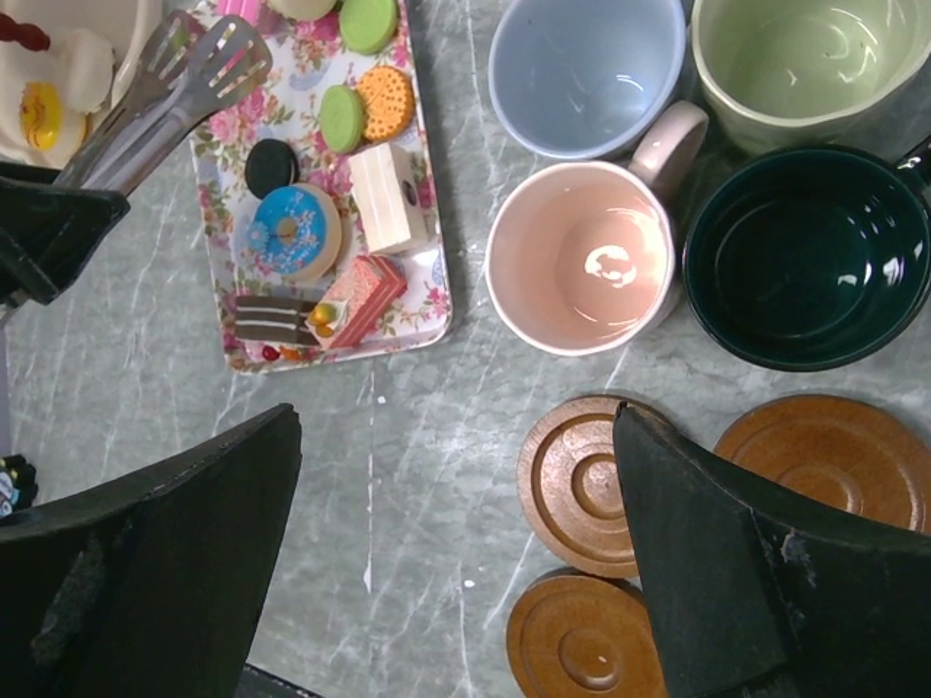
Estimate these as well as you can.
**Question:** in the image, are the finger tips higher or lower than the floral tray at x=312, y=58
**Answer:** The finger tips are lower in the image.

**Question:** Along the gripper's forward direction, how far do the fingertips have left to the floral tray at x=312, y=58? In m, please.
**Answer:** Something like 0.348 m.

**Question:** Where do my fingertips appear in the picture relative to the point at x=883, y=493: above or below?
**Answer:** The fingertips appear above the point at x=883, y=493 in the picture.

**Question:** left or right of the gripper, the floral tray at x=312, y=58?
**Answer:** I'd say left.

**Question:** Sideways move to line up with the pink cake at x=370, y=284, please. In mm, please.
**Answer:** Looks like 65 mm to the left.

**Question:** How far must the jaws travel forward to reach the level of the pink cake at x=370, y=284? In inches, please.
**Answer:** 7.3 in along the approach axis.

